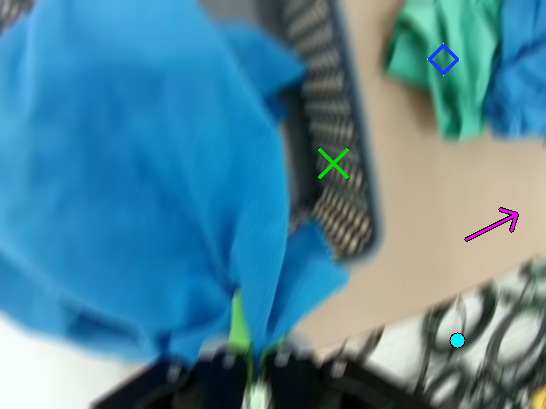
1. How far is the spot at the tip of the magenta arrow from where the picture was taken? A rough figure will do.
41 centimeters
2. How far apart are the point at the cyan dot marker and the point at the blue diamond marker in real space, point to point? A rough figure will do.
60 centimeters
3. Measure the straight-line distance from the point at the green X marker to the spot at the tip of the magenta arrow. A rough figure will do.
31 centimeters
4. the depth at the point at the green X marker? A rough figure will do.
29 centimeters
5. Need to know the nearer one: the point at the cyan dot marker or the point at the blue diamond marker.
the point at the blue diamond marker
